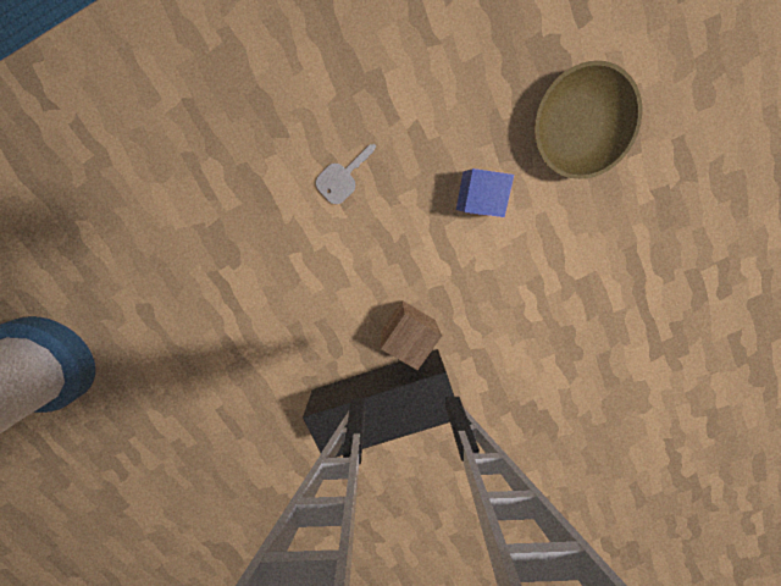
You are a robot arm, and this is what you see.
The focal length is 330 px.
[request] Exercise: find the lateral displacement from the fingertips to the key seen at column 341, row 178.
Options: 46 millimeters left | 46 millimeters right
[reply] 46 millimeters left
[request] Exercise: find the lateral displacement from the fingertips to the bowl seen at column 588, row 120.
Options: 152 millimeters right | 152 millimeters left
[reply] 152 millimeters right
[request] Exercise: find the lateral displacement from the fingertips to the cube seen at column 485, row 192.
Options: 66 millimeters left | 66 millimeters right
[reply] 66 millimeters right
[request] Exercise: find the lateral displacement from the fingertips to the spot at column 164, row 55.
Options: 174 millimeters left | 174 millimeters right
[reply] 174 millimeters left
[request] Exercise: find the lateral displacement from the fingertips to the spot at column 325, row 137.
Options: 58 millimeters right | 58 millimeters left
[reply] 58 millimeters left
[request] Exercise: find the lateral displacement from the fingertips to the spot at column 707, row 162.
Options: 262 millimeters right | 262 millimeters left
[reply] 262 millimeters right
